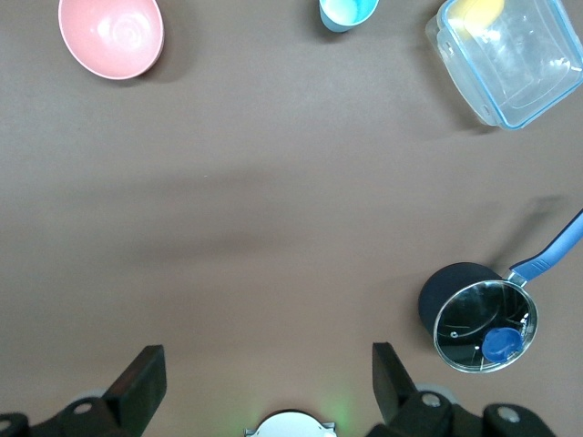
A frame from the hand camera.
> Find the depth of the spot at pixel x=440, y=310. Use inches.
22.0in.
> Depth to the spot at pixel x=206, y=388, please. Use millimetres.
687mm.
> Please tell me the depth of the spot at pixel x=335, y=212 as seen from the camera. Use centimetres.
59.6cm.
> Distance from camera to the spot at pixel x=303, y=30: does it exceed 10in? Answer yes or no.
Yes.
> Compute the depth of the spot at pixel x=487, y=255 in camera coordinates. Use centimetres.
62.2cm.
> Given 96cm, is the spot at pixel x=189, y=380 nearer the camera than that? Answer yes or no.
Yes.
